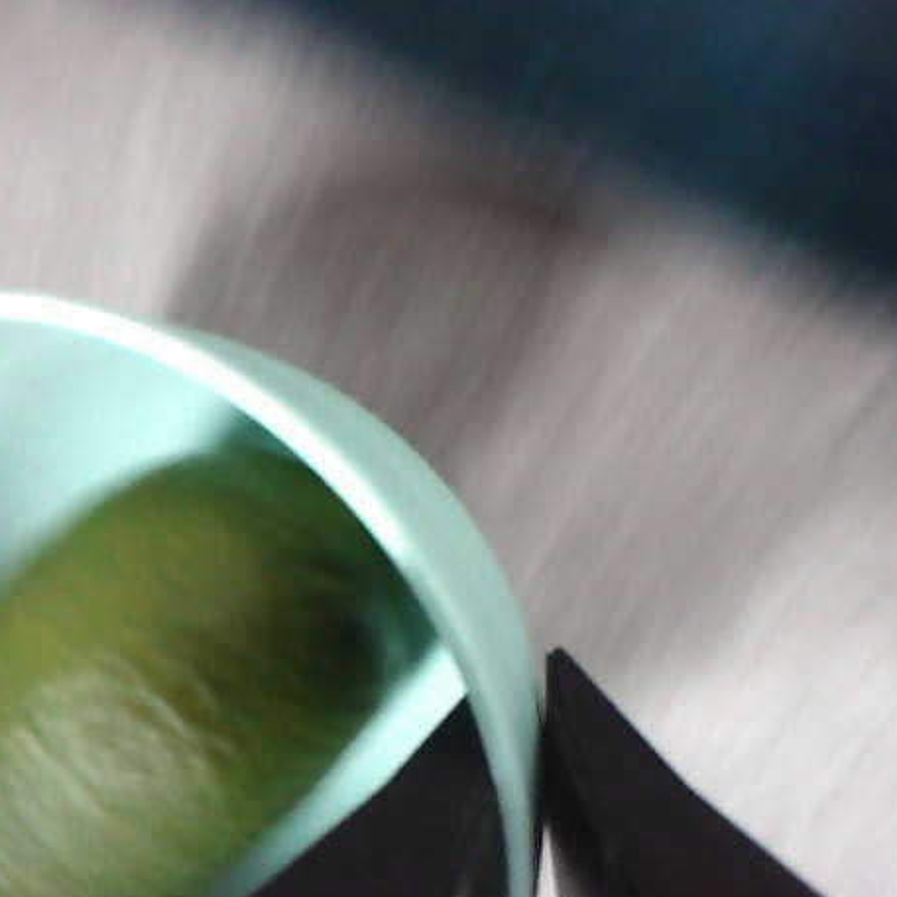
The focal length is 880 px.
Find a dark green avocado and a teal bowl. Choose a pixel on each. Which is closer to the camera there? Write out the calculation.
Dark green avocado: pixel (138, 687), depth ~ 11.6 cm
Teal bowl: pixel (374, 488), depth ~ 9.2 cm
Depths: 9.2 < 11.6
Closer to the camera: teal bowl
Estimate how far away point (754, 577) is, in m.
0.154
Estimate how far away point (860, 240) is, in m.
0.135
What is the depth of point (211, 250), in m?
0.160
